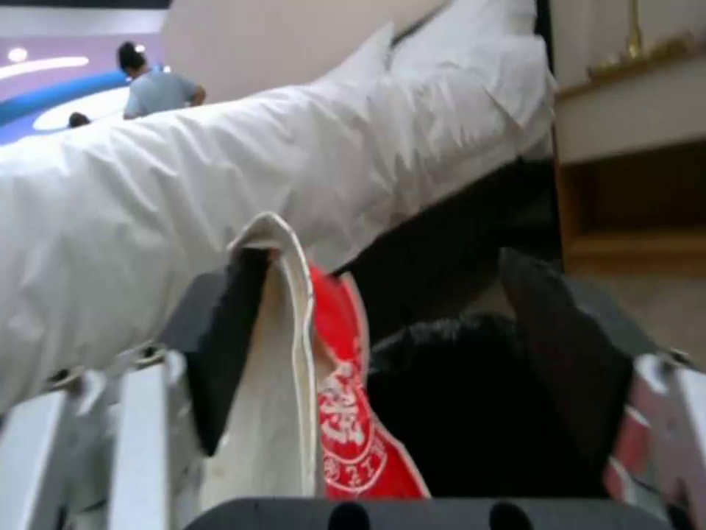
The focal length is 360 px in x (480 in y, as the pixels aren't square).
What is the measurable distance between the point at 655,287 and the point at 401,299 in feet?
2.350

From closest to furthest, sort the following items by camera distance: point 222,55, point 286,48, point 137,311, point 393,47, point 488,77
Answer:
1. point 137,311
2. point 488,77
3. point 393,47
4. point 286,48
5. point 222,55

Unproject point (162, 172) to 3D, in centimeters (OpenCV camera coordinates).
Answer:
(-23.4, -8.7, 43.8)

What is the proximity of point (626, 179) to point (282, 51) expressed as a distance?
1.779m

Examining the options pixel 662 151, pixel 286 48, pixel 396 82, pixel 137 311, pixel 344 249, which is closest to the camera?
pixel 137 311

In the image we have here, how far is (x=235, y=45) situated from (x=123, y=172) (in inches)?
88.23

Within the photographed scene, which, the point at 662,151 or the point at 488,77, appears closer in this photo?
the point at 488,77

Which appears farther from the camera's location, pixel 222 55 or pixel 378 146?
pixel 222 55

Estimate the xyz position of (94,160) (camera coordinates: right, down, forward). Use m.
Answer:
(-0.294, -0.090, 0.404)

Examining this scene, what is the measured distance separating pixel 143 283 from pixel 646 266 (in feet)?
4.064

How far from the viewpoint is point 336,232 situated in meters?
0.578

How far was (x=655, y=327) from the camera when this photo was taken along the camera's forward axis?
80.7 cm

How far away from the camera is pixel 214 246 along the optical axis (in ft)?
1.531

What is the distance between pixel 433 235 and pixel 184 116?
1.875ft

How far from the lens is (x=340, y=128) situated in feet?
1.987

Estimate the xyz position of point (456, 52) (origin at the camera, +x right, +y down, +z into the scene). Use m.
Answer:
(0.293, -0.456, 1.011)

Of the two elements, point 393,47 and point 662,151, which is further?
point 393,47

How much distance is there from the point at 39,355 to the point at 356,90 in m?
0.550

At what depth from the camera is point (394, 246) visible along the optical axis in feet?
2.517

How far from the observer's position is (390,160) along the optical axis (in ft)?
2.202

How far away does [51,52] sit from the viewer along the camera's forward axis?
3366mm

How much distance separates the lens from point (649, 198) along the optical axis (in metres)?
1.171

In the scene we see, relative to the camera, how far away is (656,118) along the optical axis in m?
0.910
